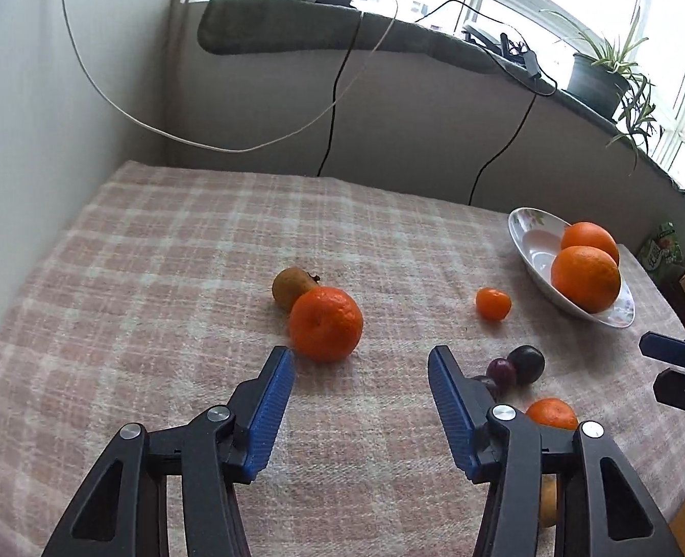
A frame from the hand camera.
pixel 330,366 depth value: 17 centimetres
distance camera to pixel 561,98: 36 centimetres
pixel 436,378 depth (from camera): 10 centimetres
dist pixel 217,414 to pixel 141,347: 11 centimetres
range to pixel 141,347: 15 centimetres
pixel 217,414 distance from viewpoint: 8 centimetres
